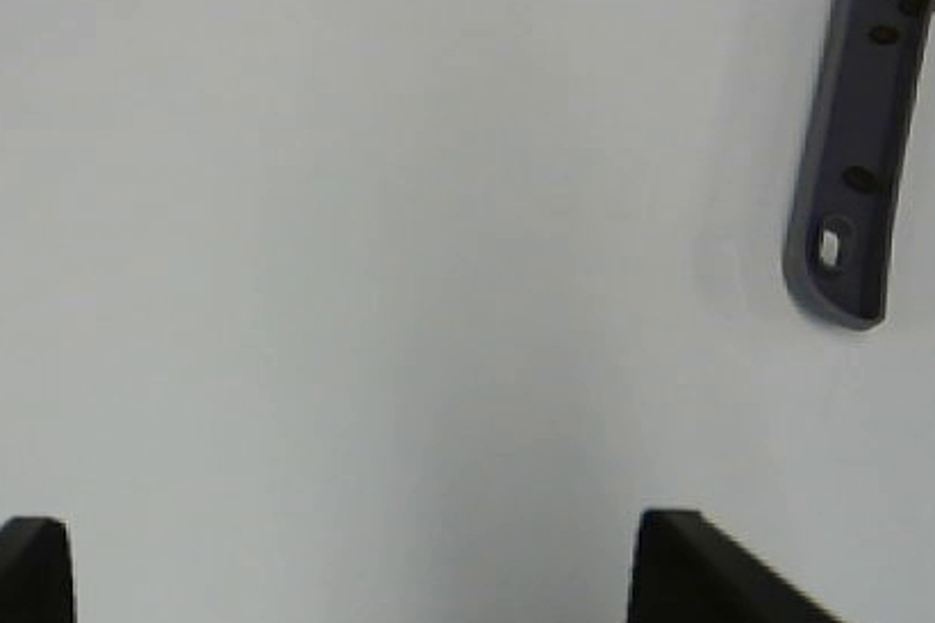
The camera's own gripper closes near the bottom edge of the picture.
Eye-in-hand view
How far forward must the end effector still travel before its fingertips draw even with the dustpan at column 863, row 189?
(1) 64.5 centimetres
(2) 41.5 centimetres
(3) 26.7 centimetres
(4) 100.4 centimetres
(3)
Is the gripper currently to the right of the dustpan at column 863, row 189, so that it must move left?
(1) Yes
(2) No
(2)
